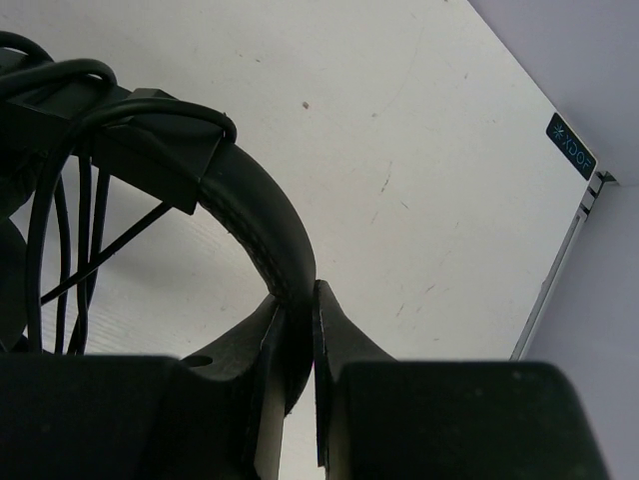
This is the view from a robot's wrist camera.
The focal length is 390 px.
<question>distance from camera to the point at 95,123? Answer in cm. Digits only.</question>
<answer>8.4</answer>
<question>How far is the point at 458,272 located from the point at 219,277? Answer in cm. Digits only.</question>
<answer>27.2</answer>
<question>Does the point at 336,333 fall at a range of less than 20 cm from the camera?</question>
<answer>Yes</answer>
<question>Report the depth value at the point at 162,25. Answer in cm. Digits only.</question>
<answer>30.6</answer>
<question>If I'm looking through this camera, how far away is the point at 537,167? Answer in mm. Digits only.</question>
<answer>492</answer>
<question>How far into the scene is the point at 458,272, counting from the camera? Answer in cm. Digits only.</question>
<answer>45.1</answer>
